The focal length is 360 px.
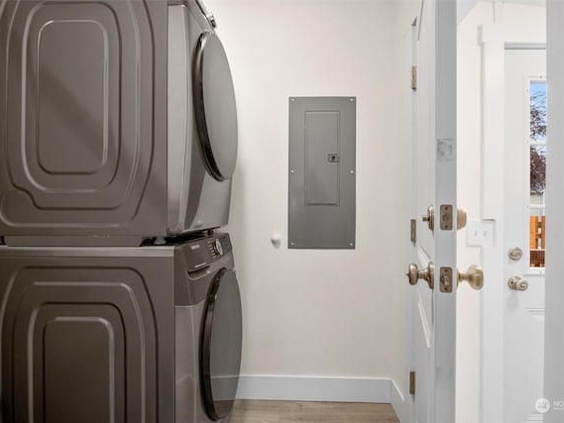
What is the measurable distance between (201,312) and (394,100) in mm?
1720

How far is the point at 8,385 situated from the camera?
124 cm

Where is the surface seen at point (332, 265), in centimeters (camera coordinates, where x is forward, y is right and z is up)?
(227, 32, -35)

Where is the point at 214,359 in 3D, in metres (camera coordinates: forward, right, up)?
(1.42, -0.26, -0.58)

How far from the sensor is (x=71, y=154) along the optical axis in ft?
4.10

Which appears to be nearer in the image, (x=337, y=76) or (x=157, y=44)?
(x=157, y=44)

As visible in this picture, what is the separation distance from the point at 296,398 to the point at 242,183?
4.57 feet

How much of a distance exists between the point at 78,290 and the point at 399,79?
1.94 meters

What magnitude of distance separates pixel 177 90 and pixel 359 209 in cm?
139

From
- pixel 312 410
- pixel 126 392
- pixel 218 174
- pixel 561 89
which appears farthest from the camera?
pixel 312 410

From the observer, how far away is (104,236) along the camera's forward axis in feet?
4.06

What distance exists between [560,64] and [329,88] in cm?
173

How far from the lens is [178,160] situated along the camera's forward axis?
123 centimetres

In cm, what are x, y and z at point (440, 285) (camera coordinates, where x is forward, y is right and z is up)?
(93, 41, -19)

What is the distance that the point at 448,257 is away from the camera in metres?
0.93

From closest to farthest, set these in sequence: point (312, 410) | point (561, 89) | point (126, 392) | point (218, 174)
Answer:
point (561, 89) → point (126, 392) → point (218, 174) → point (312, 410)

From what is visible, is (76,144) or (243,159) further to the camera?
(243,159)

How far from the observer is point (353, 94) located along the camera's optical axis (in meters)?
2.26

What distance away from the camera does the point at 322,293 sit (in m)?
2.27

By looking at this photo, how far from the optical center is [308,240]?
2.27 meters

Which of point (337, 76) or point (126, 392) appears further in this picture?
point (337, 76)

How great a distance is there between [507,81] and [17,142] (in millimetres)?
2289

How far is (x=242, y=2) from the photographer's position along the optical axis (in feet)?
7.48
